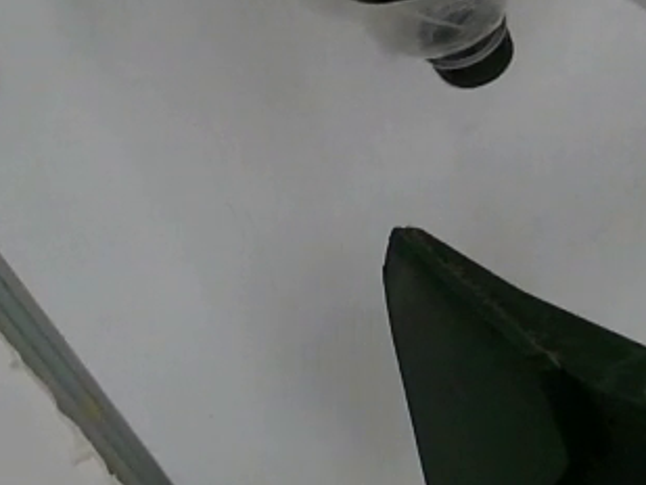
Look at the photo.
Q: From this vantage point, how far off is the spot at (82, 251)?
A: 12.5 inches.
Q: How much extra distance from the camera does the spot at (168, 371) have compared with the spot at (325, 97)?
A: 2.4 inches.
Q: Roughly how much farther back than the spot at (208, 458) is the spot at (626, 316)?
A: 4.6 inches.
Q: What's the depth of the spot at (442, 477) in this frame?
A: 4.9 inches.
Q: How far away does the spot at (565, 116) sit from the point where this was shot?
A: 16.1 inches.
